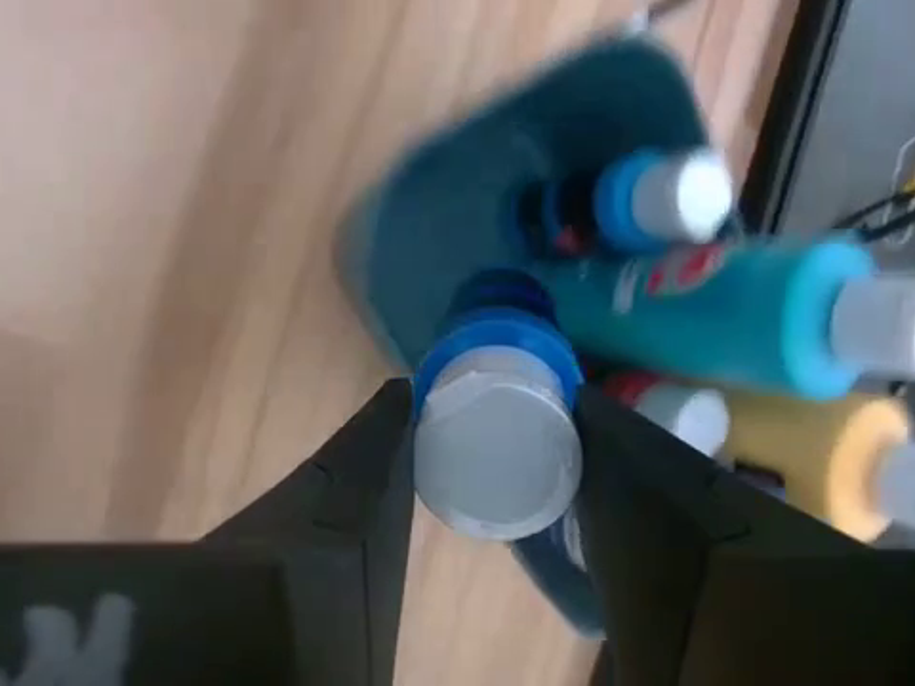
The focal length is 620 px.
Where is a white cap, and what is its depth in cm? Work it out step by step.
Position in the image: (494, 441)
Endpoints: (497, 347), (497, 538)
Span in pixels = 538 - 347 = 191 px
True span ≈ 3.0 cm
Distance from the camera = focal length × true span / span in pixels = 620 × 3.0 / 191 = 9.7 cm
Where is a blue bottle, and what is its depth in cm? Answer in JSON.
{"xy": [778, 317], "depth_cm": 17.4}
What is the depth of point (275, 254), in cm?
24.0
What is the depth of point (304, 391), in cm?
25.1
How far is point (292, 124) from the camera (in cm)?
23.8
